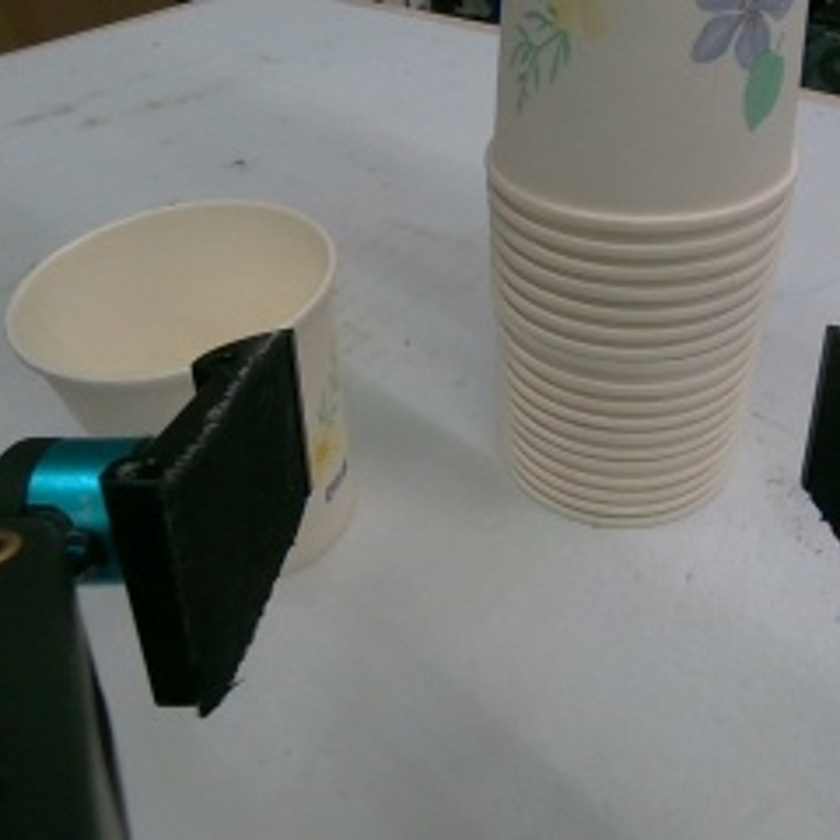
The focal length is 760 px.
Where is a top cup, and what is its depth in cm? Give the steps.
Location: (649, 85)
Edge pixels: (498, 108), (792, 108)
Size in pixels = 792 - 498 = 294 px
Physical size ≈ 5.9 cm
Depth = focal length * physical size / size in pixels = 760 * 5.9 / 294 = 15.3 cm
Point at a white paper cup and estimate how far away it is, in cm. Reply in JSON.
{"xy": [201, 274], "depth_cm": 20.2}
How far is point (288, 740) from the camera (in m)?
0.173
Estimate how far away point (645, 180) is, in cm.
15.0
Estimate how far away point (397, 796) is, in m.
0.163
